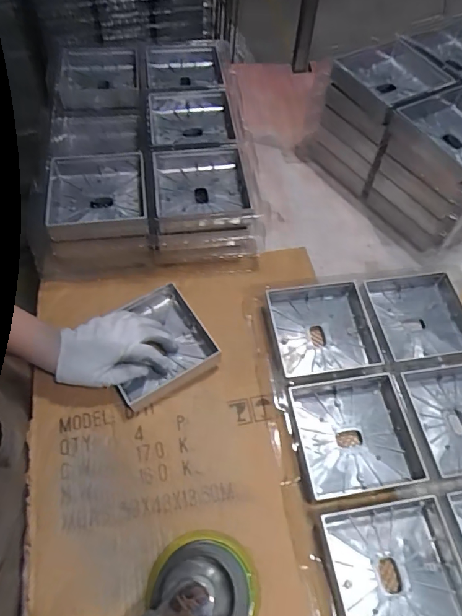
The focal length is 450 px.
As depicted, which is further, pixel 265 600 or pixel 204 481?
pixel 204 481

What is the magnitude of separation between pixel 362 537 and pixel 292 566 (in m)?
0.085

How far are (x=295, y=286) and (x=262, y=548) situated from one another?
0.340 m

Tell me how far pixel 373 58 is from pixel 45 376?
755mm

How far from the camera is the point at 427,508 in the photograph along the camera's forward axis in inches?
20.37

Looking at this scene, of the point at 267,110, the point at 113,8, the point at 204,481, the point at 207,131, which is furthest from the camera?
the point at 113,8

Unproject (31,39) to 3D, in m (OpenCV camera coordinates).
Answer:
(-0.584, -0.785, 1.305)

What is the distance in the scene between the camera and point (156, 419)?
57.5cm

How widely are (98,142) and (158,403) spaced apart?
527mm

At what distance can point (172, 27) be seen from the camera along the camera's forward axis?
1.349 meters

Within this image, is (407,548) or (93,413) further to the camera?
(93,413)

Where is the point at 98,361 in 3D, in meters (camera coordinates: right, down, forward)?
(-0.161, 0.065, 0.544)

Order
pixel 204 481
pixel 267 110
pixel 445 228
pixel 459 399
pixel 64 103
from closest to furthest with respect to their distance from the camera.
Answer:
pixel 204 481
pixel 459 399
pixel 445 228
pixel 64 103
pixel 267 110

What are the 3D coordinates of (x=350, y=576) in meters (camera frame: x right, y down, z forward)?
(0.129, 0.288, 0.478)

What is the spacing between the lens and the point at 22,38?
4.326ft

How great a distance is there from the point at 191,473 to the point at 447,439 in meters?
0.328

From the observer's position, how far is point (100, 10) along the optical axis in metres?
1.294

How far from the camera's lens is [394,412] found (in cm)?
57.6

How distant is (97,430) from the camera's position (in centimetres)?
56.8

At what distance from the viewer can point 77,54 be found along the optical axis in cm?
93.2

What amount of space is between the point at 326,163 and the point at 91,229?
0.462 metres

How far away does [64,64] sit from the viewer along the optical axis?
2.954ft

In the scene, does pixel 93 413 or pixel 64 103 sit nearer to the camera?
pixel 93 413
